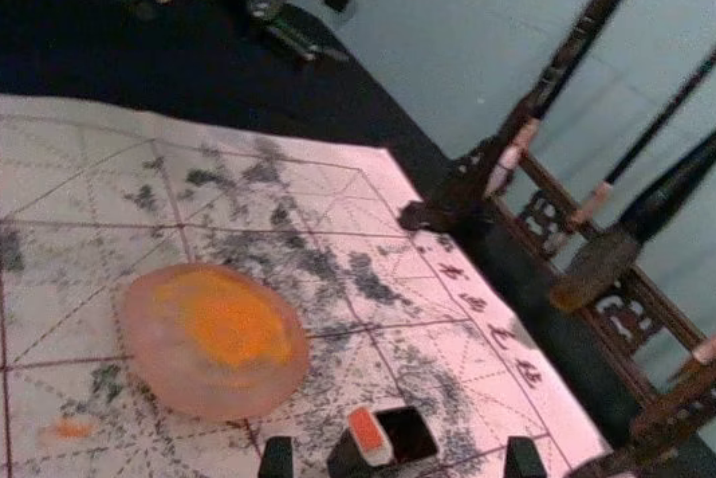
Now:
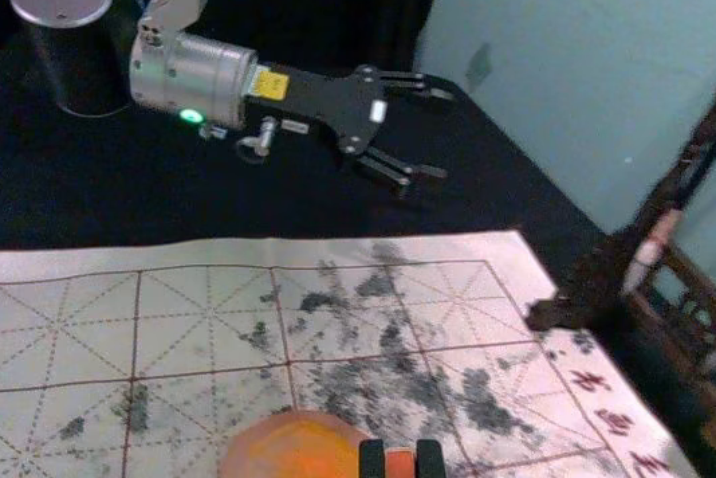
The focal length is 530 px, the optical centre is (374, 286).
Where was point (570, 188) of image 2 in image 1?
[428, 125]
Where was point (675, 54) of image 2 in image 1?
[527, 10]
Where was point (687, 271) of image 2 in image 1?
[539, 173]
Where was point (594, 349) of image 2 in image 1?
[454, 249]
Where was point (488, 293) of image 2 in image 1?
[365, 195]
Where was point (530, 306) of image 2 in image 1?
[402, 209]
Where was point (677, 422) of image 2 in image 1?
[521, 302]
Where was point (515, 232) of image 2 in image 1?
[385, 151]
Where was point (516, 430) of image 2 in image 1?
[397, 302]
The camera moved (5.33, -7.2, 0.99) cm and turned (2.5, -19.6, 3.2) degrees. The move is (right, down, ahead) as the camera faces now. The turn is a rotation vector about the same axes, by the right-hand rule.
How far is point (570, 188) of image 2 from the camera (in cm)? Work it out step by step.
Match in image 1: (428, 125)
Lens distortion: small
Without the rotation = (428, 125) rotated by (-2.5, 19.6, -3.2) degrees = (614, 127)
Disparity in y = 127 − 188 = -61 px
Pixels from centre = 127 − 286 = -159 px
Depth = (focal length × move down − pixels from centre × move ahead) / disparity = (530 × (-7.2) − (-159) × 0.99) / (-61) = (-3816 − (-157.41)) / (-61) = -3658.59 / (-61) = 60.0 cm
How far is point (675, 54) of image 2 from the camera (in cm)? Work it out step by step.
Match in image 1: (527, 10)
Lens distortion: small
Without the rotation = (527, 10) rotated by (-2.5, 19.6, -3.2) degrees = (729, -20)
Disparity in y = -20 − 54 = -74 px
Pixels from centre = -20 − 286 = -306 px
Depth = (focal length × move down − pixels from centre × move ahead) / disparity = (530 × (-7.2) − (-306) × 0.99) / (-74) = (-3816 − (-302.94)) / (-74) = -3513.06 / (-74) = 47.5 cm
